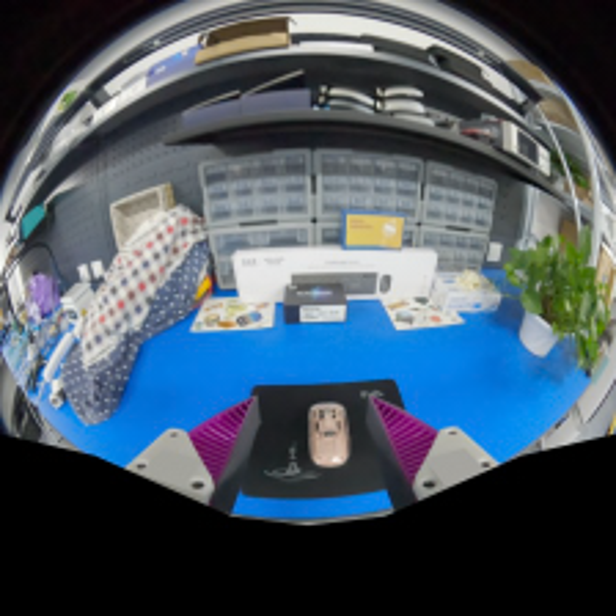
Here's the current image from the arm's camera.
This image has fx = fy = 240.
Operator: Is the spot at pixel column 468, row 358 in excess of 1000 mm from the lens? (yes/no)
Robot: No
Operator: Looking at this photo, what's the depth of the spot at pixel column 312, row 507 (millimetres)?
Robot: It's about 235 mm away.
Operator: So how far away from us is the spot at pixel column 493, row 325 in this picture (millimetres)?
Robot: It's roughly 525 mm from the lens.
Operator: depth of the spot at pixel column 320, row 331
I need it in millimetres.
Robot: Its depth is about 546 mm.
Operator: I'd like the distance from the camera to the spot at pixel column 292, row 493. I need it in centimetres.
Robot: The depth is 25.1 cm.
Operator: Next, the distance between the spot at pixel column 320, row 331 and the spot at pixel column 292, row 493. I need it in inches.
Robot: About 14.1 in apart.
